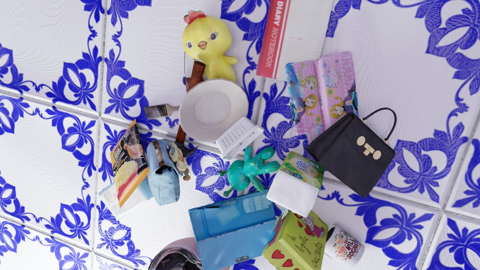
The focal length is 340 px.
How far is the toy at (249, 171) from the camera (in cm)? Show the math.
Edge pixels: (218, 171), (276, 171)
Actual span across the line of sight ≈ 15.5 cm
Span in pixels = 276 - 218 = 58 px
Depth = focal length × actual span / span in pixels = 340 × 15.5 / 58 = 90.9 cm
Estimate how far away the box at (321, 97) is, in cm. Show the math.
Edge pixels: (298, 62), (311, 142)
Actual span across the line of sight ≈ 19.6 cm
Span in pixels = √((311 - 298)² + (142 - 62)²) = 81 px
Depth = focal length × actual span / span in pixels = 340 × 19.6 / 81 = 82.3 cm
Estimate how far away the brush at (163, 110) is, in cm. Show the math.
Edge pixels: (144, 113), (179, 107)
Actual span across the line of sight ≈ 10.1 cm
Span in pixels = √((179 - 144)² + (113 - 107)²) = 36 px
Depth = focal length × actual span / span in pixels = 340 × 10.1 / 36 = 95.4 cm
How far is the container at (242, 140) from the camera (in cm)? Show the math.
Edge pixels: (222, 158), (259, 126)
Actual span across the line of sight ≈ 12.9 cm
Span in pixels = √((259 - 222)² + (158 - 126)²) = 49 px
Depth = focal length × actual span / span in pixels = 340 × 12.9 / 49 = 89.5 cm
